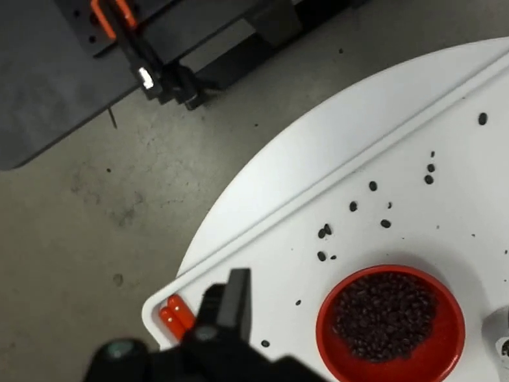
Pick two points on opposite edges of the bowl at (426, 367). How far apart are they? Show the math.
Real size ≈ 16.8 cm
Opposite edges: (315, 330), (464, 327)
Size in pixels = √((464 - 315)² + (330 - 327)²) = 149 px
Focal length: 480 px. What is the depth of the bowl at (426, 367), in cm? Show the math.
Distance from the camera = focal length × real size / size in pixels = 480 × 16.8 / 149 = 54.1 cm
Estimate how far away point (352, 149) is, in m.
0.551
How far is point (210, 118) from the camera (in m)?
1.362
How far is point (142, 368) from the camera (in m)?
0.103
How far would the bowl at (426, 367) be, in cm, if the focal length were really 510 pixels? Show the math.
Distance from the camera = focal length × real size / size in pixels = 510 × 16.8 / 149 = 57.5 cm
